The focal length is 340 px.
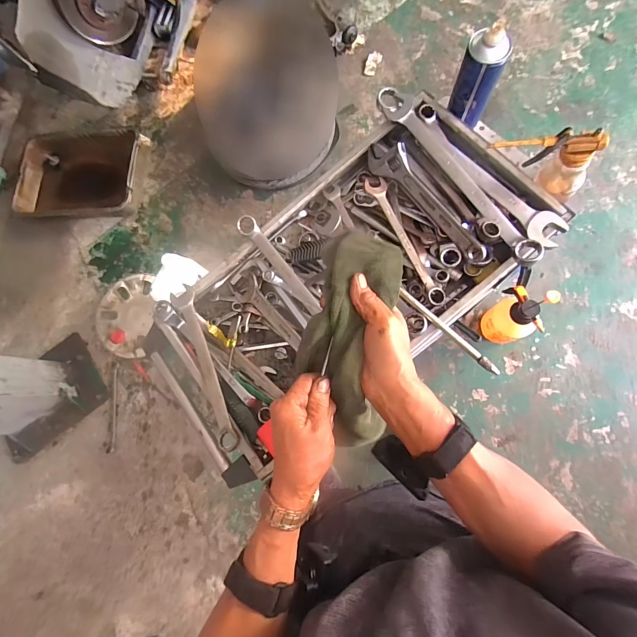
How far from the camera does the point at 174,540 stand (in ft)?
4.047

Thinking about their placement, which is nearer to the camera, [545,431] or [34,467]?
[545,431]

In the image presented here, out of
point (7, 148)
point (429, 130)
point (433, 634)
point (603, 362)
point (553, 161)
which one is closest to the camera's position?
point (433, 634)

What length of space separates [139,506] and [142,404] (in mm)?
372

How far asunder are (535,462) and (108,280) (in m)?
1.740

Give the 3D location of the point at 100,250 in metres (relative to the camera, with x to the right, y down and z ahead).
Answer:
(-0.902, -0.280, 1.417)

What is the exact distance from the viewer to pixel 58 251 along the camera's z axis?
1.411 metres

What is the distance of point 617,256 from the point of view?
114.1 centimetres

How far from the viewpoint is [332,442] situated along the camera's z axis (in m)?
0.322

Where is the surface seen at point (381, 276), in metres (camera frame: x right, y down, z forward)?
(0.064, -0.043, 0.349)

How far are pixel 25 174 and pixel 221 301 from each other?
1.316 meters

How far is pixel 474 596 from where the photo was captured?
27.9 centimetres

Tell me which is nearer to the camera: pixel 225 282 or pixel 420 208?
pixel 420 208

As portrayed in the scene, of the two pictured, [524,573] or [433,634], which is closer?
[433,634]

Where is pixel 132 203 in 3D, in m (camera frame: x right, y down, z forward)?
(-0.776, -0.480, 1.433)

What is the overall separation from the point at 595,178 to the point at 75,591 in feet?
7.813

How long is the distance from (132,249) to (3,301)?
54.4 centimetres

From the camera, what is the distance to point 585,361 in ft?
3.753

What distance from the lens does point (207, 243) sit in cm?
152.3

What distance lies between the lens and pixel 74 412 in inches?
53.13

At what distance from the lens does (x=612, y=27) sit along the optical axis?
1299 mm

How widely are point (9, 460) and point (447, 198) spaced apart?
1796mm

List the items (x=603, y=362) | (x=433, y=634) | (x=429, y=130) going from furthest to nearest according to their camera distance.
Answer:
(x=603, y=362), (x=429, y=130), (x=433, y=634)
